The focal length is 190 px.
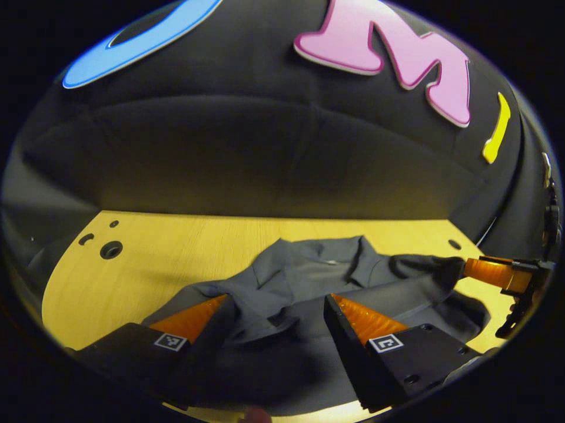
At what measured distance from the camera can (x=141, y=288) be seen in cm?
19.8

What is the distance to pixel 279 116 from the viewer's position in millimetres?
198

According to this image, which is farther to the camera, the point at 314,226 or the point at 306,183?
the point at 314,226

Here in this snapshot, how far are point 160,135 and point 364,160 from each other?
0.291 meters

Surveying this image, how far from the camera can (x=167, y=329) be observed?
7.0 centimetres

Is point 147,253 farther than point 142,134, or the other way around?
point 147,253

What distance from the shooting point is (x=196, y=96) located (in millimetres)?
158

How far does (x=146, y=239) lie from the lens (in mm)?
277

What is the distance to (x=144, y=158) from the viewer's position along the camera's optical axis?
207mm

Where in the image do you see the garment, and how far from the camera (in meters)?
[311, 288], 0.245 meters

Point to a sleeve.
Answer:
[425,267]

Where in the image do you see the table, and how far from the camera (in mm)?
(151, 264), 239 mm

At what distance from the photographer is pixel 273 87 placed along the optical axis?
166 millimetres

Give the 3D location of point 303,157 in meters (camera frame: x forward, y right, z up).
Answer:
(0.249, 0.029, 0.086)

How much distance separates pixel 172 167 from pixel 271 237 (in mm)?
213

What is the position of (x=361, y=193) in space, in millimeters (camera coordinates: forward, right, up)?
(320, 144, 38)

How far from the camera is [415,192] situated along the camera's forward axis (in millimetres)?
329

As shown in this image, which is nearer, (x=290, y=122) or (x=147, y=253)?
(x=290, y=122)

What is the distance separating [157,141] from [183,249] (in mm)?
199

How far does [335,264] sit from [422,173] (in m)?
0.265
